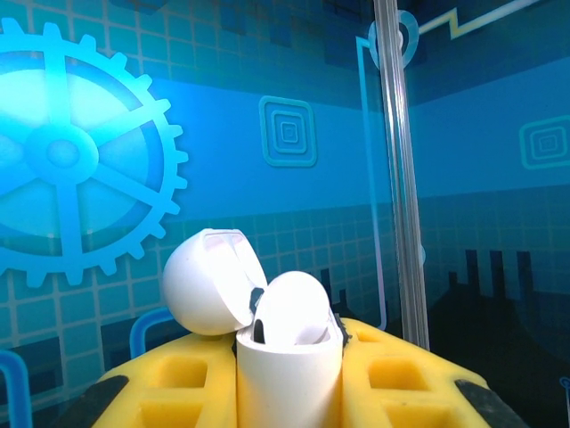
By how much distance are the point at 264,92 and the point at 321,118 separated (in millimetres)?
125

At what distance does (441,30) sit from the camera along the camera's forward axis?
0.66m

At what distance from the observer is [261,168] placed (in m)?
0.55

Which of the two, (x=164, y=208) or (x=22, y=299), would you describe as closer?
(x=22, y=299)

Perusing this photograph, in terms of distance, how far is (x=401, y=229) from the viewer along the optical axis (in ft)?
2.39

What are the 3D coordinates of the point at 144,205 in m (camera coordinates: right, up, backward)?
(-0.176, 0.010, -0.435)

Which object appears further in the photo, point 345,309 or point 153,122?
point 345,309

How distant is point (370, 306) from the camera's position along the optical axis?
679 millimetres

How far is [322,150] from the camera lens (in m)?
0.63

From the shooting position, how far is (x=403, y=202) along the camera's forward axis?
2.362ft

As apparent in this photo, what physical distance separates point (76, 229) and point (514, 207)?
65.7 centimetres

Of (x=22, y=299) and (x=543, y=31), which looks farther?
(x=543, y=31)

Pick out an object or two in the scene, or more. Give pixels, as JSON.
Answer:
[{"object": "white earbud", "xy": [298, 308]}, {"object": "white charging case", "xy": [287, 379]}]

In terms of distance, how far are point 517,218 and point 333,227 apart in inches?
12.26

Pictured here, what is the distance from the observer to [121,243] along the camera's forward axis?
16.37 inches

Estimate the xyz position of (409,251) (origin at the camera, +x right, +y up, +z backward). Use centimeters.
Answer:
(26.0, -7.8, -72.3)

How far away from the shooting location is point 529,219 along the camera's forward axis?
56.9 centimetres

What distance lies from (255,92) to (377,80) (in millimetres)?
319
